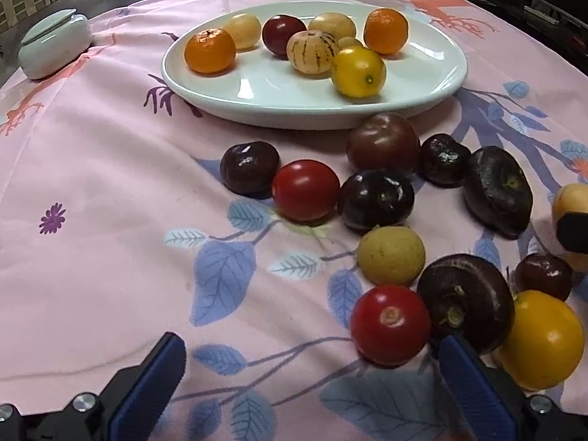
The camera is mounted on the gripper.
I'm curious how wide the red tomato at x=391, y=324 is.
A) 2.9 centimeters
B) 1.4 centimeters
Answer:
A)
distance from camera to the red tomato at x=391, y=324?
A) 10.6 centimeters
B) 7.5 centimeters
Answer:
A)
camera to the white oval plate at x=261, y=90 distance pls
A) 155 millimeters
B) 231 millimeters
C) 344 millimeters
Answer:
B)
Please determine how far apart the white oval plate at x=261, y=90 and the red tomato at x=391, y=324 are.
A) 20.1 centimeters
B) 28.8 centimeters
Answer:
A)
